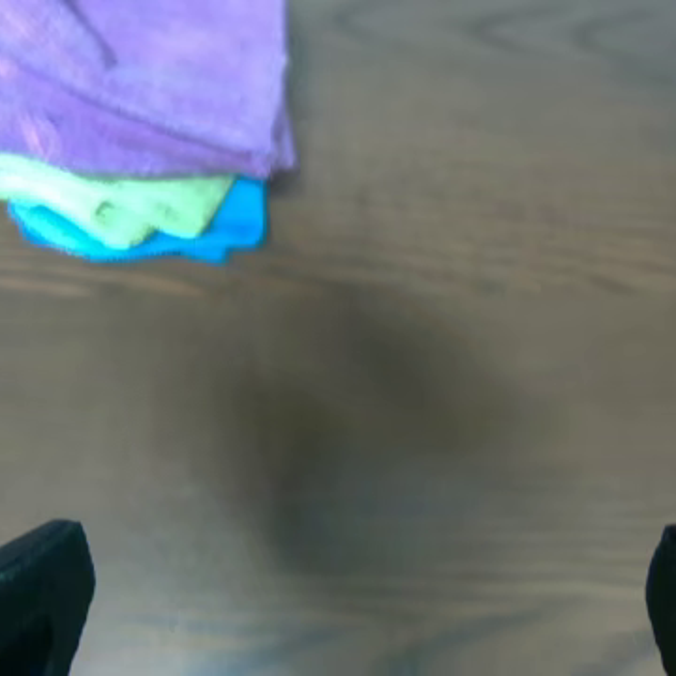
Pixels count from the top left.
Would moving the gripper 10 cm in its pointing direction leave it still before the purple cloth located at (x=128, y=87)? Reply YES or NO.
YES
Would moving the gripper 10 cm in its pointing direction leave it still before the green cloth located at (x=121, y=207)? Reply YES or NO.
YES
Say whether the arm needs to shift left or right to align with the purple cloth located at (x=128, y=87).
Left.
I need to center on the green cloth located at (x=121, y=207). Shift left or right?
Left, as far as I can tell.
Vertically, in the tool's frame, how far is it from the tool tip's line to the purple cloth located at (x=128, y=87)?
Move 5.3 cm up.
